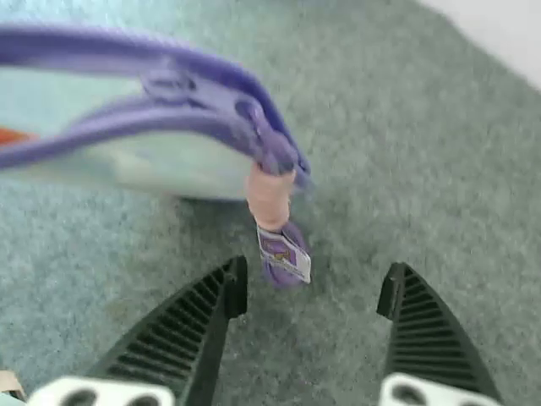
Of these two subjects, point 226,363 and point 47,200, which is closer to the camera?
point 226,363

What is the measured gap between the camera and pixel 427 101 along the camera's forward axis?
366mm

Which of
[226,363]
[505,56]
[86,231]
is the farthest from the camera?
[505,56]

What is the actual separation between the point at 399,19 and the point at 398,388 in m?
0.42

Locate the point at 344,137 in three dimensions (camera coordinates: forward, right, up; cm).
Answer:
(34.3, 5.9, 5.9)

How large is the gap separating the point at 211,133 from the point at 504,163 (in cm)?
31.7

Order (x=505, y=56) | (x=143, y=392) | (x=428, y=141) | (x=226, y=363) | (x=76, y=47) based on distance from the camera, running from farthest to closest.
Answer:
(x=505, y=56)
(x=428, y=141)
(x=226, y=363)
(x=76, y=47)
(x=143, y=392)

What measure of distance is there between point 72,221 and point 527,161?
0.39 m

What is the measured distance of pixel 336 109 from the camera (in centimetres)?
35.5

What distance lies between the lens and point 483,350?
0.889ft

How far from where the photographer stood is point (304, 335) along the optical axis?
0.879ft

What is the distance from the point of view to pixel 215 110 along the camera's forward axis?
0.11 meters

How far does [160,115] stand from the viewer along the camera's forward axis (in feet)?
0.34

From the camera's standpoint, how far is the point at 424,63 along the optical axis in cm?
38.6

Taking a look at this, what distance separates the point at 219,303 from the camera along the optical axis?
10.9 cm

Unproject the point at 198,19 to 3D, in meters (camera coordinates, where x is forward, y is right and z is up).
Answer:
(0.394, -0.083, 0.189)

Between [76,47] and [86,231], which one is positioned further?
[86,231]

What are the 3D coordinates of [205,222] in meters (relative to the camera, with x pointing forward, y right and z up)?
(0.300, -0.058, -0.015)

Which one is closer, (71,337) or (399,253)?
(71,337)

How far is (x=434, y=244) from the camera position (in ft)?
1.00

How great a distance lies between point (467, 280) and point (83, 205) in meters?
0.30

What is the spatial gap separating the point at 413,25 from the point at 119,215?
350mm

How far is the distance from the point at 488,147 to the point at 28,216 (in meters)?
0.39
